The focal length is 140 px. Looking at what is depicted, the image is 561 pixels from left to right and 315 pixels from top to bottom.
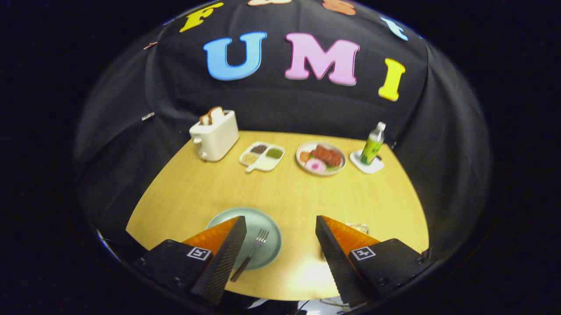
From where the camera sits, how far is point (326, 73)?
0.491 metres

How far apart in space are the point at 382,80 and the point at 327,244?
2.595ft

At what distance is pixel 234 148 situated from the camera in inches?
25.74

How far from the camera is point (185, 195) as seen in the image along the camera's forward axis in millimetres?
406

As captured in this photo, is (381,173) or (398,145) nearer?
(381,173)

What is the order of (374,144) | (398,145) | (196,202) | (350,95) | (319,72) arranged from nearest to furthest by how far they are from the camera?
(196,202) < (374,144) < (319,72) < (350,95) < (398,145)

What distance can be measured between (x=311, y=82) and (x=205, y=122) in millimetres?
499

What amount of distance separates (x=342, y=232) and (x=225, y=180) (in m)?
0.463

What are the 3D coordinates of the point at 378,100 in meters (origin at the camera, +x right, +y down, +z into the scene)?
(0.478, -0.367, 0.552)

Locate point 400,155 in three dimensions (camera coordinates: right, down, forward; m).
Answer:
(0.806, -0.059, 0.754)

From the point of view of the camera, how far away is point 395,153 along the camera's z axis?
0.800 m

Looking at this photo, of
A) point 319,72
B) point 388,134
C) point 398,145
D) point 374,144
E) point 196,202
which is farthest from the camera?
point 398,145

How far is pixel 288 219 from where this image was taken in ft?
1.190

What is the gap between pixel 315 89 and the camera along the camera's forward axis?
0.560 m

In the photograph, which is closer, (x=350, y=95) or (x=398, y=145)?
(x=350, y=95)

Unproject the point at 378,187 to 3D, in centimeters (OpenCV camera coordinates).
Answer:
(34.2, 10.1, 43.9)

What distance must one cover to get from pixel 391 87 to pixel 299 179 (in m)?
0.716

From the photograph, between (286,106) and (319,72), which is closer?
(319,72)

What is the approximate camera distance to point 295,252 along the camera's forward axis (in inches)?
11.06

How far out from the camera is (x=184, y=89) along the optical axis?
56.0 cm

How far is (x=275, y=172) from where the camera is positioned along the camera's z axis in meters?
0.521

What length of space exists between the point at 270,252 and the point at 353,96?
766mm

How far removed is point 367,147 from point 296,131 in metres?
0.389
